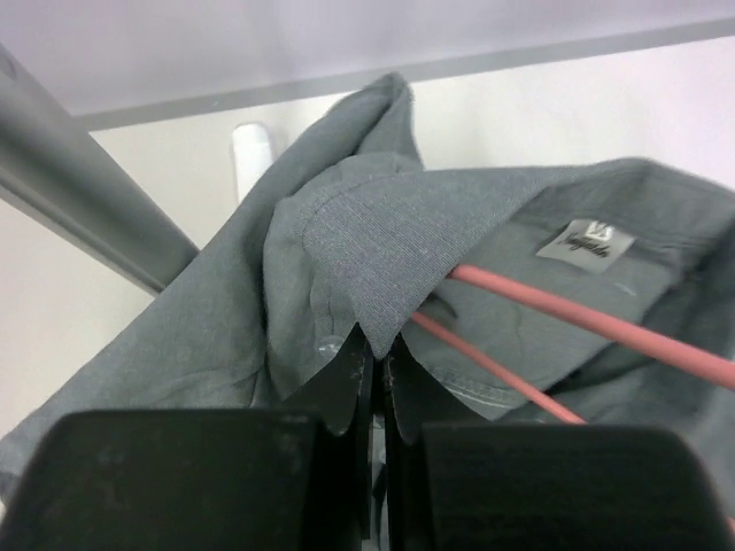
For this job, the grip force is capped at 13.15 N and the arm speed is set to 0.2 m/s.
(1) Tell me the distance from the viewpoint to the neck label located at x=586, y=241. (in cm) A rough figure will do.
Solution: 18 centimeters
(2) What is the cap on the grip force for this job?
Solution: The grip force is capped at 13.15 N.
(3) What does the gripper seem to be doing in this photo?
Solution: It seems to be handling a grey garment by pinching a fold of its fabric.
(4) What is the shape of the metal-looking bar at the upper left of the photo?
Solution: It is a long, straight, rounded bar like a tube.
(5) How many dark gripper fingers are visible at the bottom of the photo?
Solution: There are two dark gripper fingers.
